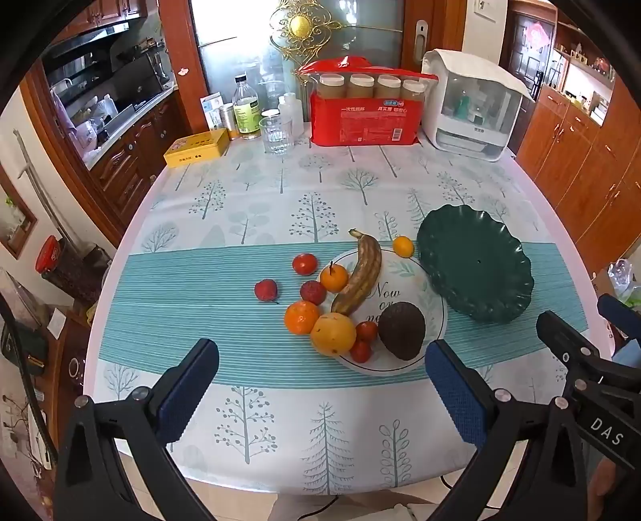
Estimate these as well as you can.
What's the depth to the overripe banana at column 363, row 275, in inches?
roughly 13.2 in
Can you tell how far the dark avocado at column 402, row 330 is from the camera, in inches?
roughly 10.9 in
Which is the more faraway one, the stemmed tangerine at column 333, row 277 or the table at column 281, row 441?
the stemmed tangerine
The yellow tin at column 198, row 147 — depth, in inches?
roughly 21.7 in
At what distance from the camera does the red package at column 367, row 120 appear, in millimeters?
roughly 508 mm
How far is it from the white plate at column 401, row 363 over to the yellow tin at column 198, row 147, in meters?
roughly 0.679 m
